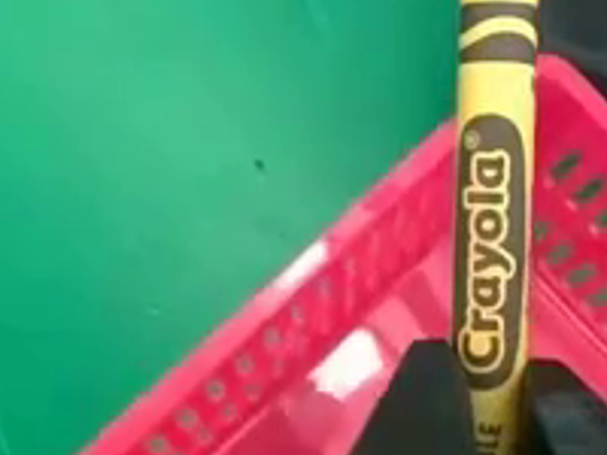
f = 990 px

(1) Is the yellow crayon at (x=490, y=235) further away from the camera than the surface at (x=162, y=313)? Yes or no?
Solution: no
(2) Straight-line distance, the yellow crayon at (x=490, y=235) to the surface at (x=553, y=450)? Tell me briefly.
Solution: About 3.0 cm apart.
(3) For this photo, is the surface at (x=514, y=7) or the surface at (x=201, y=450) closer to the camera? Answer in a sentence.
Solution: That would be the surface at (x=514, y=7).
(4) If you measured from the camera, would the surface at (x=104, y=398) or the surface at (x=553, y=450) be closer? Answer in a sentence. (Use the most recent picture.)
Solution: The surface at (x=553, y=450) is closer to the camera.
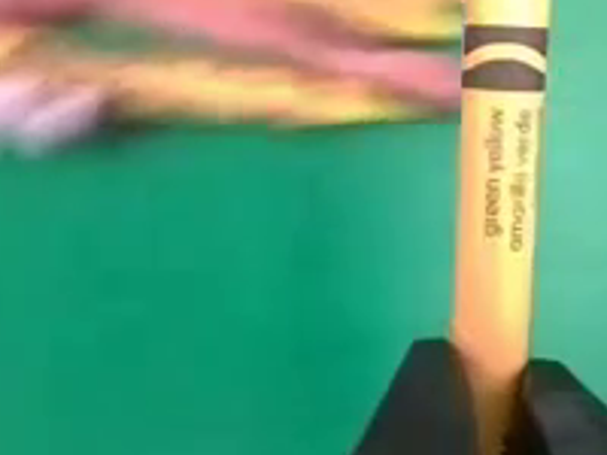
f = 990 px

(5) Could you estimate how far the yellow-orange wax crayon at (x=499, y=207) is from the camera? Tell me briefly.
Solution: Approximately 10.0 cm.
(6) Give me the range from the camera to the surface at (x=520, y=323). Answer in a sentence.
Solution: Its depth is about 10.0 cm.
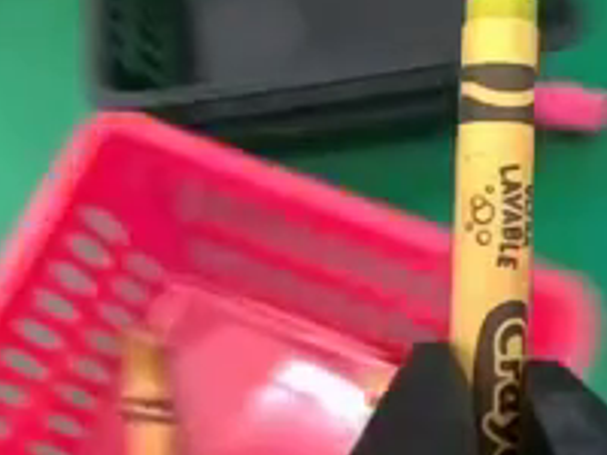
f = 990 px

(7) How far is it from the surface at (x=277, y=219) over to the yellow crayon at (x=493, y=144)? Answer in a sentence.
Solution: My estimate is 11.5 cm.
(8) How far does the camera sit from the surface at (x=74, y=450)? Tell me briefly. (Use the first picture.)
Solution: About 21.9 cm from the camera.
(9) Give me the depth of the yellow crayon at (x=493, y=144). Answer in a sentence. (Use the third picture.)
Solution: Its depth is about 10.4 cm.
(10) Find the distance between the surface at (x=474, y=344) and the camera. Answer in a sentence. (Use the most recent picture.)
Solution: The camera is 10.1 cm from the surface at (x=474, y=344).
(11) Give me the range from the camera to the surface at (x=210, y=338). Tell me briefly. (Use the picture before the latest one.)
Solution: 18.1 cm or so.
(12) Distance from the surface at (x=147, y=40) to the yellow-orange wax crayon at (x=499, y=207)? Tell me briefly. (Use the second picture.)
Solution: Somewhere around 10.0 cm.
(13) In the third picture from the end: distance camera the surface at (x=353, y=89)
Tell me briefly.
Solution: 24.9 cm from the camera.
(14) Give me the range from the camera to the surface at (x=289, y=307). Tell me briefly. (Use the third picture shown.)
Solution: Around 24.6 cm.
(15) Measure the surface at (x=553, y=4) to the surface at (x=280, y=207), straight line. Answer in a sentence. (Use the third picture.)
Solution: My estimate is 7.9 cm.
